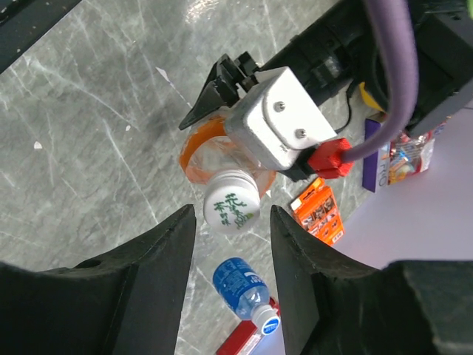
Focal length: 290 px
If a sonar at the camera pinged, whose echo would come back last, the whitish bottle cap at (x=232, y=200) or the blue-labelled bottle at (x=242, y=288)?
=> The blue-labelled bottle
If a radar at the camera scanned the scene, which of the whitish bottle cap at (x=232, y=200) or the blue-labelled bottle at (x=242, y=288) would give the shorter echo delay?
=> The whitish bottle cap
Suppose you set the whitish bottle cap at (x=232, y=200) and the blue-labelled bottle at (x=242, y=288) one over the other. Which one could fully conceal the other beneath it, the blue-labelled bottle at (x=242, y=288) or the whitish bottle cap at (x=232, y=200)?
=> The blue-labelled bottle
Which would take fewer copies to span the length of a table: the blue-labelled bottle at (x=242, y=288) or the whitish bottle cap at (x=232, y=200)?
=> The blue-labelled bottle
Starting a slow downward pan at the top of the picture, which would a viewer see before the other: the blue-labelled bottle at (x=242, y=288) or the whitish bottle cap at (x=232, y=200)?
=> The whitish bottle cap
